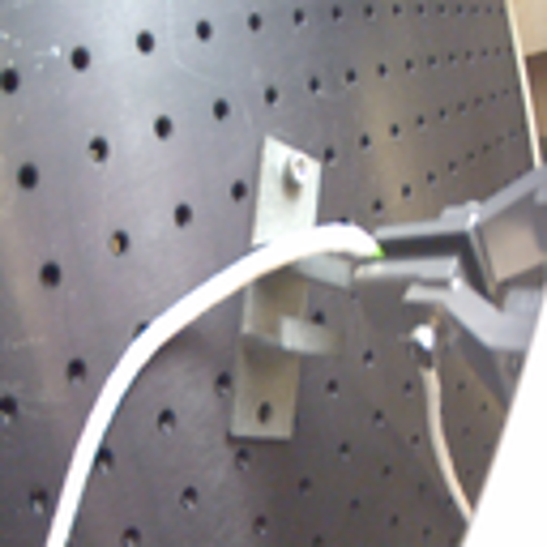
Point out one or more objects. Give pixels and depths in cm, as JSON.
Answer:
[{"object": "fixture", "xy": [279, 288], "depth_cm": 17.1}]

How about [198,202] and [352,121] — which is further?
[352,121]

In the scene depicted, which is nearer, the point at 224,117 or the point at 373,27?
the point at 224,117

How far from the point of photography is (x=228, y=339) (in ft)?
0.53

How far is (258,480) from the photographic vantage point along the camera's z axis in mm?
170

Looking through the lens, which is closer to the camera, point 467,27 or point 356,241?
point 356,241

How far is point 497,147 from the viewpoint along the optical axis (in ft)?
0.96

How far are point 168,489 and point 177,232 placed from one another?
0.221ft

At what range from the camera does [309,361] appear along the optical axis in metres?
0.18

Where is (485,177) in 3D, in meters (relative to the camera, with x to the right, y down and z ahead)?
(0.139, -0.050, 0.278)

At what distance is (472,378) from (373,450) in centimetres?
9.6

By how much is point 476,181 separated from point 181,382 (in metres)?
0.21

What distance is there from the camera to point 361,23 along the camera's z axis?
206 millimetres

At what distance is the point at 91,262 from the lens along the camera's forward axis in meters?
0.13

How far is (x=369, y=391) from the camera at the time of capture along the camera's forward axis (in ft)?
0.68

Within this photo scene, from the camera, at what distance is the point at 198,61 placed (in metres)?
0.15

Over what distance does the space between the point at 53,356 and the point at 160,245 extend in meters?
0.04

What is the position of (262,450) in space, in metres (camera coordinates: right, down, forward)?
(-0.006, 0.051, 0.171)
